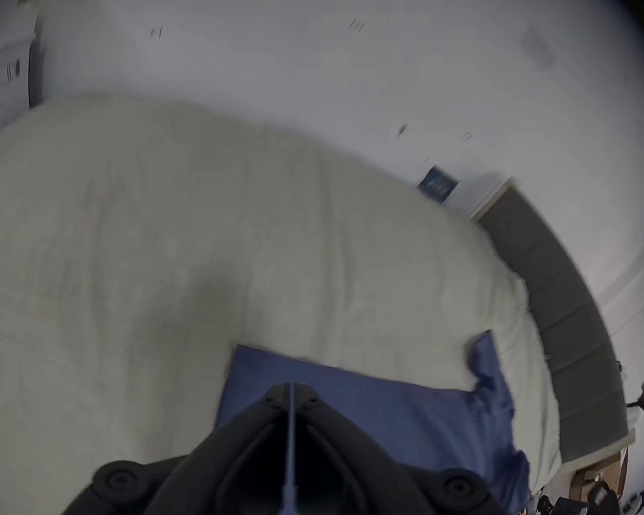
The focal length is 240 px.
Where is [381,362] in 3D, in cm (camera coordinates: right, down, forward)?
(8.1, 13.7, 29.4)

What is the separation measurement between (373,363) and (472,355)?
0.845 ft

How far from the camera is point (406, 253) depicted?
500 millimetres

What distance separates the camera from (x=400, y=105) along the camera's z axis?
76.8cm

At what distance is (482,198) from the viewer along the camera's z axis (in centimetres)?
105.6

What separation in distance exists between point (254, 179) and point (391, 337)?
14.11 inches

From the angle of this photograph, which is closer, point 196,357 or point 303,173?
point 196,357

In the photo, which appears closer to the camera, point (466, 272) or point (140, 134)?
point (140, 134)

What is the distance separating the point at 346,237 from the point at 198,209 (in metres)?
0.25

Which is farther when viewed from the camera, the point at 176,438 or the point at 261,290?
the point at 261,290

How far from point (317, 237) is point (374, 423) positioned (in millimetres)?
286

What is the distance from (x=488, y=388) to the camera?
0.36m

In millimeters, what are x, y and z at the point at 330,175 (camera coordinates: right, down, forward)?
(23, -206, 587)

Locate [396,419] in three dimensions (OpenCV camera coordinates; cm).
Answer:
(10.0, 19.9, 24.9)

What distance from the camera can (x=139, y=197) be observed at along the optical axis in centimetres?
27.8

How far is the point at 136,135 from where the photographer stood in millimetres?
369

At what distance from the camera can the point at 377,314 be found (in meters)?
0.34

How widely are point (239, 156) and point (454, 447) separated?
0.66m

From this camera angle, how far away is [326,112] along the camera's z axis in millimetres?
781

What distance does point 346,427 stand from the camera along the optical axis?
68 millimetres

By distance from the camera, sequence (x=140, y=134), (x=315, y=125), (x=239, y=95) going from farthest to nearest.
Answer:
1. (x=315, y=125)
2. (x=239, y=95)
3. (x=140, y=134)

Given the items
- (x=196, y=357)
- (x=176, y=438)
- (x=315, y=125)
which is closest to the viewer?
(x=176, y=438)

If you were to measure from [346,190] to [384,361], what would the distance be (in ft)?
1.31
